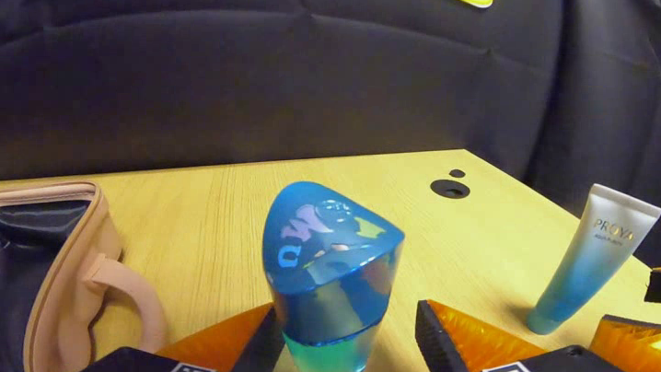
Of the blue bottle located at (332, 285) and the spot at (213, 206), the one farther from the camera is the spot at (213, 206).
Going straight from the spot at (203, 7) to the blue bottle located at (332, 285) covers 346 millimeters.
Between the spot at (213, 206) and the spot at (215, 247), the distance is 81 millimeters.
